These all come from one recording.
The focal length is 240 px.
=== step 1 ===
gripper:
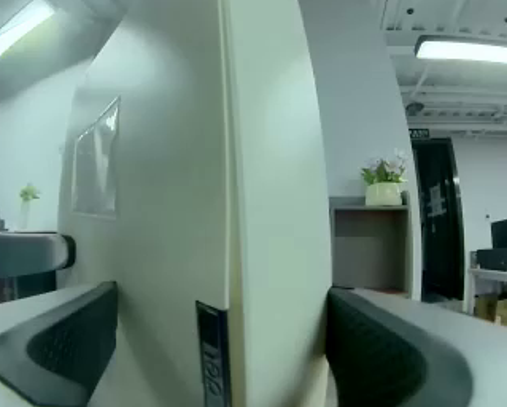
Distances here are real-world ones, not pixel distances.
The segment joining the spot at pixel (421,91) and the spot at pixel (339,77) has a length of 2.3 metres.
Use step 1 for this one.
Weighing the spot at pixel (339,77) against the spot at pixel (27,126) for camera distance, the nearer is the spot at pixel (339,77).
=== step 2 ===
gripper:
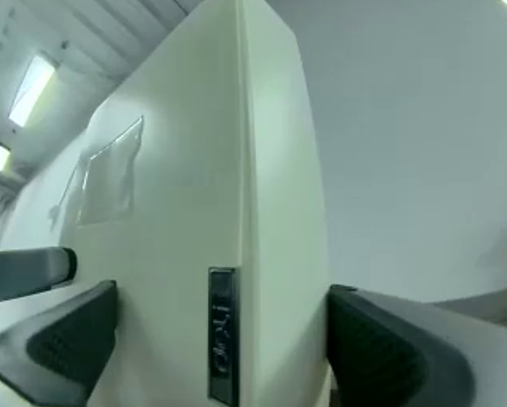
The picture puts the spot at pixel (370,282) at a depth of 0.4 metres.
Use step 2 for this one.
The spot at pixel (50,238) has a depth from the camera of 1.2 metres.
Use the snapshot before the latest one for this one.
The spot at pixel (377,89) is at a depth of 1.0 metres.
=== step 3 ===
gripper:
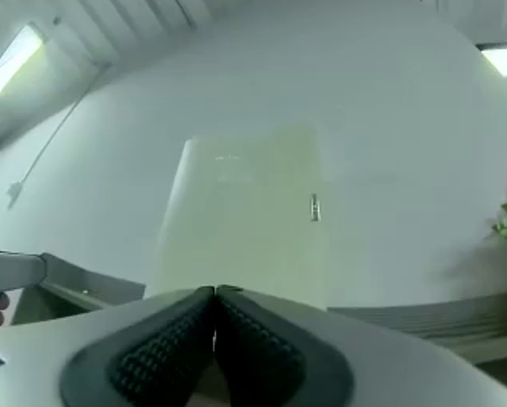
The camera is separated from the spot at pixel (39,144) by 1.3 metres.
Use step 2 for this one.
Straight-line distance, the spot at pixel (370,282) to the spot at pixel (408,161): 0.2 metres.
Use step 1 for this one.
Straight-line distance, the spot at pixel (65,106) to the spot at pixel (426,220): 4.9 metres.
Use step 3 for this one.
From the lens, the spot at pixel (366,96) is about 0.5 metres away.
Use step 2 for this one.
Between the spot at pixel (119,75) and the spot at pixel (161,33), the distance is 0.6 metres.
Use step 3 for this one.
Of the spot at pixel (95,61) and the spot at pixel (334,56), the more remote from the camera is the spot at pixel (95,61).
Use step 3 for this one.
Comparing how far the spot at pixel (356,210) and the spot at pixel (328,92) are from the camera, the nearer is the spot at pixel (356,210).
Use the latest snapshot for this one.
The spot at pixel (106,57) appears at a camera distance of 1.6 metres.
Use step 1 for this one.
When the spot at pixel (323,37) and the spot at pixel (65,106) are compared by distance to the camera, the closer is the spot at pixel (323,37).
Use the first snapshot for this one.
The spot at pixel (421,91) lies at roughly 2.5 metres from the camera.
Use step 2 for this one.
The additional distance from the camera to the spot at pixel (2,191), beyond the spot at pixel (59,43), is 2.5 metres.
